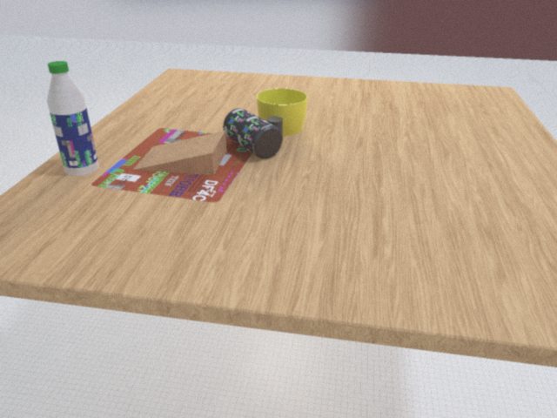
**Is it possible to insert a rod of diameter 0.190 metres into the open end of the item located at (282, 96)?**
No.

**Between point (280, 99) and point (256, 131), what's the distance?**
Around 0.220 metres.

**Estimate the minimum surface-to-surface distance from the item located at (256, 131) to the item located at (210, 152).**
Around 0.017 metres.

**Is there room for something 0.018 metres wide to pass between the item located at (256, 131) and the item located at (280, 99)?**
Yes.

